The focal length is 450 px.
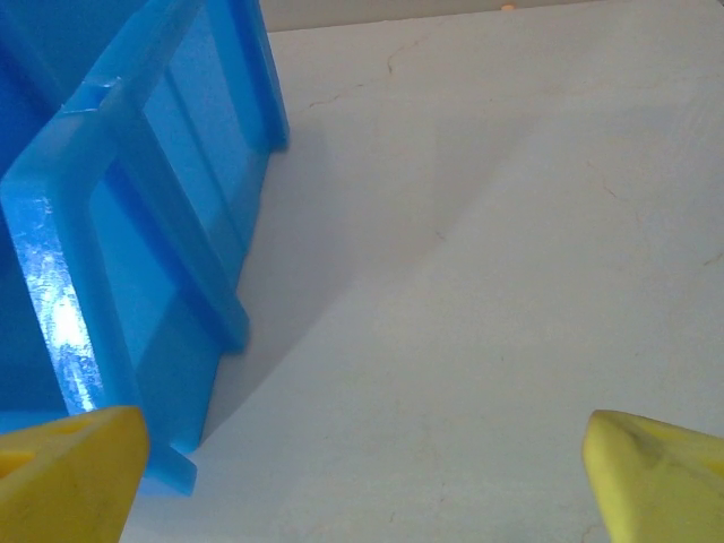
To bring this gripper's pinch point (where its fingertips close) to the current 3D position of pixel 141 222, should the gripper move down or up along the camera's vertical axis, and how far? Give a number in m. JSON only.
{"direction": "up", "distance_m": 0.047}

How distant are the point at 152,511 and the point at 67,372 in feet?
0.248

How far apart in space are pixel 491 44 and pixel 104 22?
25.3 cm

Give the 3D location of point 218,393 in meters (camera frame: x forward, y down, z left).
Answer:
(0.174, 0.048, 0.055)

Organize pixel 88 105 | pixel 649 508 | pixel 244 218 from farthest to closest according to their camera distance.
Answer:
pixel 244 218, pixel 88 105, pixel 649 508

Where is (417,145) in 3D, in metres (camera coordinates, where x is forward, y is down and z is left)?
(0.258, -0.073, -0.034)

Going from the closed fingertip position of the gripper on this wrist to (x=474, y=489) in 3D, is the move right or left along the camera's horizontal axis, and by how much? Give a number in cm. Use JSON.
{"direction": "right", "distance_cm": 3.6}

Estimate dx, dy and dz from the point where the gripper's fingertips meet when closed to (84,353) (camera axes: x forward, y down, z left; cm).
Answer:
(0.4, -1.5, 6.3)

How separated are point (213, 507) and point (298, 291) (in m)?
0.091

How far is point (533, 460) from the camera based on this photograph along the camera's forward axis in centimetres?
14.6

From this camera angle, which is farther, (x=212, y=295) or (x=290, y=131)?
(x=290, y=131)

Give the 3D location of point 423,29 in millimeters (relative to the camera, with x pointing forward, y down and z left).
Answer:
(349, -191, -50)

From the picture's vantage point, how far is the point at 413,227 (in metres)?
0.218

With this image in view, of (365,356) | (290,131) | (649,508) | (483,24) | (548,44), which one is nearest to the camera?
(649,508)

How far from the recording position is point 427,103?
28.4 centimetres

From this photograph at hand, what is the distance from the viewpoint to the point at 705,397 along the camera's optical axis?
0.153 meters

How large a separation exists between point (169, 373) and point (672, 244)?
0.211 metres

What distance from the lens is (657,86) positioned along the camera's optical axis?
0.270 meters

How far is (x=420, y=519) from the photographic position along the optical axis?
139 mm

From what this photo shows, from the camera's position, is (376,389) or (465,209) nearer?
(376,389)

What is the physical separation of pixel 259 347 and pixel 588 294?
0.454ft

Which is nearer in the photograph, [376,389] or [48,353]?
[376,389]

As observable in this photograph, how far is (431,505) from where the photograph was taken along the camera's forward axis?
0.463 ft

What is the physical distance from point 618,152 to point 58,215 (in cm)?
25.4

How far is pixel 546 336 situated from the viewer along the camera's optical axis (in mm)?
174

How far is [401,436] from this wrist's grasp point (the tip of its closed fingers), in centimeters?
6.8

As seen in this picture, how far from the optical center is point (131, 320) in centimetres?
11.8
